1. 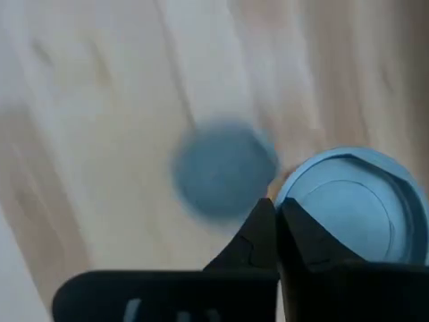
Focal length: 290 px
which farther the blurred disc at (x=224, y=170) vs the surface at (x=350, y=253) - The blurred disc at (x=224, y=170)
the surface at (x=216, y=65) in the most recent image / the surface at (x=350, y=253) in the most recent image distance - 15.9 cm
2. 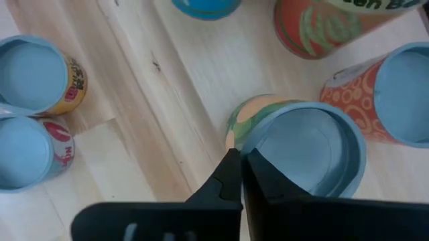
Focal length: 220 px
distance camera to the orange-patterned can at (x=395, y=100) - 13.9 cm
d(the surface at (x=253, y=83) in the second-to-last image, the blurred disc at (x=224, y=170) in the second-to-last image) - 6.5 cm
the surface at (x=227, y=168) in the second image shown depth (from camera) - 8.1 cm
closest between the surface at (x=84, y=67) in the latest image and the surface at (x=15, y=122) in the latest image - The surface at (x=15, y=122) in the latest image
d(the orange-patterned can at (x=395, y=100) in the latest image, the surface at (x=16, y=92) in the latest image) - 28.6 cm
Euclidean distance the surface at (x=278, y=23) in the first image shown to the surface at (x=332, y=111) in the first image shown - 7.1 cm
